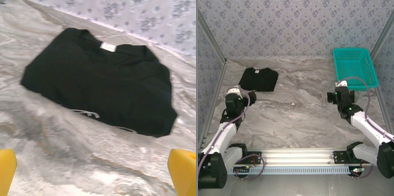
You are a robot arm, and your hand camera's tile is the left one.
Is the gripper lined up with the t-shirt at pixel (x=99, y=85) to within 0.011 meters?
No.

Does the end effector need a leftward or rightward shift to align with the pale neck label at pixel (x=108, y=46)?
right

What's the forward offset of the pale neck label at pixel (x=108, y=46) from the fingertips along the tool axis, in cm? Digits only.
25.6

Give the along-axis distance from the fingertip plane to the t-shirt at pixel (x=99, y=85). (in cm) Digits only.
17.6

